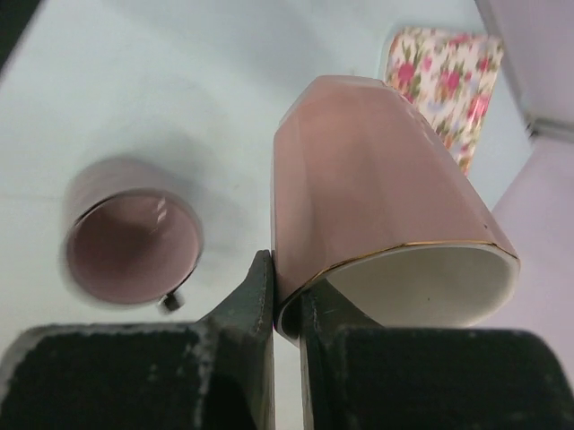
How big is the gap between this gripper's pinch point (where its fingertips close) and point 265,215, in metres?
0.240

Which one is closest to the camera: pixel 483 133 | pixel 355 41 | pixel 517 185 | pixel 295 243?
pixel 295 243

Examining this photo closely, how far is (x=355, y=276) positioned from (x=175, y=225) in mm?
176

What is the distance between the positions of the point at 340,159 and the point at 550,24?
552 millimetres

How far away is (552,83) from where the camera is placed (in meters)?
0.575

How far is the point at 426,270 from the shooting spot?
155mm

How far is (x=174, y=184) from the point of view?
317mm

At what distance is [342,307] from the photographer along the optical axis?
3.36 inches

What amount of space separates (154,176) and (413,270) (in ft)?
0.755

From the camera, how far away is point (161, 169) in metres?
0.306

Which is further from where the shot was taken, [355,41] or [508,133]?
[508,133]

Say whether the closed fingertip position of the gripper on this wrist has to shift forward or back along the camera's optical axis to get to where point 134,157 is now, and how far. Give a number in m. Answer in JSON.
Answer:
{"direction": "forward", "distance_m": 0.140}

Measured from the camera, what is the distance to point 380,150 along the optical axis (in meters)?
0.122

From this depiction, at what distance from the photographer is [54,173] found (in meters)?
0.264

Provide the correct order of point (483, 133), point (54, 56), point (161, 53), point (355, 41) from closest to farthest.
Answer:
1. point (54, 56)
2. point (161, 53)
3. point (355, 41)
4. point (483, 133)

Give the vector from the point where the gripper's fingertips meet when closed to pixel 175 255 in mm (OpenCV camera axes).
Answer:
(-90, 14, 127)

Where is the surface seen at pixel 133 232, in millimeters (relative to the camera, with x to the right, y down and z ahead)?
(-138, 13, 305)

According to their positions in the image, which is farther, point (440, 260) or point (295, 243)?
point (440, 260)

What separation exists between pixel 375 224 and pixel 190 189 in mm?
257

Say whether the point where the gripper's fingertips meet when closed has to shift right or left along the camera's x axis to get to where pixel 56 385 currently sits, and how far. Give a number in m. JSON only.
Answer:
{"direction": "left", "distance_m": 0.020}

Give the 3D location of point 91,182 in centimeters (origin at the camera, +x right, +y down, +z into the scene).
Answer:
(-15.1, -2.7, 26.4)

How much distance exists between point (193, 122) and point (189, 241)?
10.8cm

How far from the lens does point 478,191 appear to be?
2.015 ft

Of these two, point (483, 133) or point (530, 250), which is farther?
point (530, 250)

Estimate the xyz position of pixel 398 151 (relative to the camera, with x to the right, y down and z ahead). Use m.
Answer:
(0.037, -0.023, 0.121)

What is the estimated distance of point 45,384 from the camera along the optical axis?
31mm

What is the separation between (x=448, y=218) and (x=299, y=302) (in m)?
0.051
